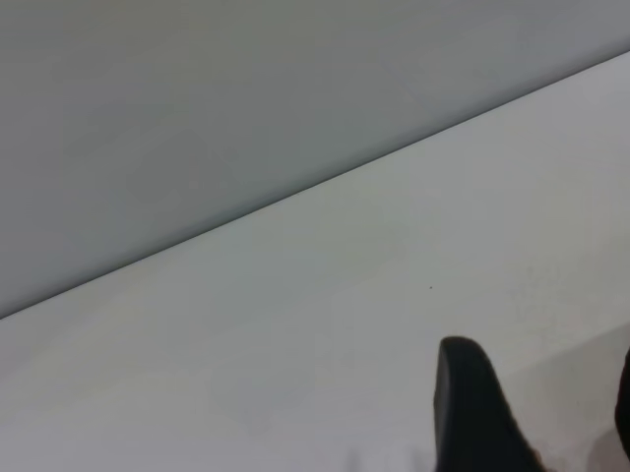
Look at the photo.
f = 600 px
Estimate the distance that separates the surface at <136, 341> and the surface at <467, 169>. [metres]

~0.297 m

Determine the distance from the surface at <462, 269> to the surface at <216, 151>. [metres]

~0.204 m

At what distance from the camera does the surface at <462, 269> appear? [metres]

~0.457 m

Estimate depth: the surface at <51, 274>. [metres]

~0.482 m

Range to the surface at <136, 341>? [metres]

~0.464 m

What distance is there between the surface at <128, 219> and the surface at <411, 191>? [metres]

~0.226 m

